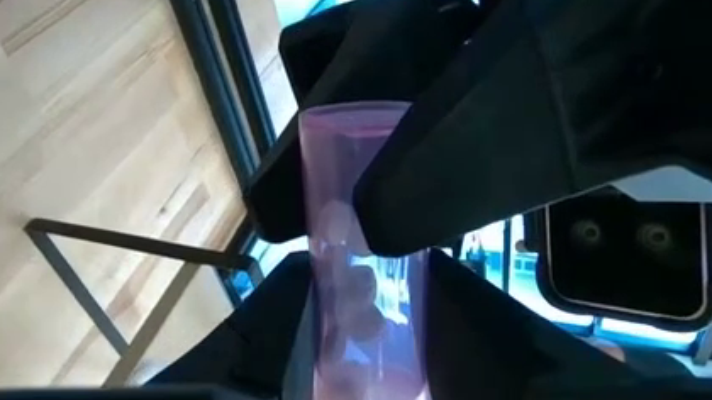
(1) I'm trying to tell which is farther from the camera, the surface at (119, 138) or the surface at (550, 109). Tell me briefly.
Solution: The surface at (119, 138).
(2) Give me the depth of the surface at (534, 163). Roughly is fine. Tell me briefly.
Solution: 9 centimetres from the camera.
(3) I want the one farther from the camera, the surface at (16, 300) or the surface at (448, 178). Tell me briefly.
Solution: I think the surface at (16, 300).
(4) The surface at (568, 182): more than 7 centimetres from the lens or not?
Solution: yes
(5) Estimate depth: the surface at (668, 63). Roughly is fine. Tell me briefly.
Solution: It's roughly 10 centimetres from the lens.
